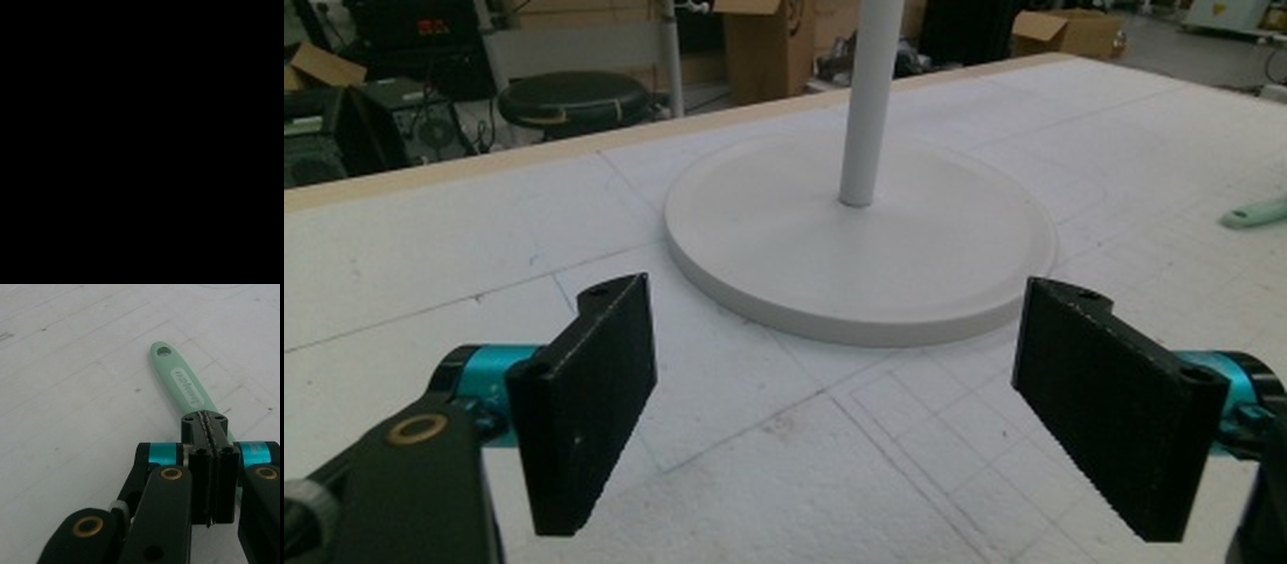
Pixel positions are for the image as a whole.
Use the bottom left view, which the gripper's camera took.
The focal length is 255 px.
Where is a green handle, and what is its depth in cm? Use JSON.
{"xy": [182, 380], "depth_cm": 11.9}
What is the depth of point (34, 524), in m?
0.095
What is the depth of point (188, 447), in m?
0.081
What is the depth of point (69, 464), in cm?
10.6
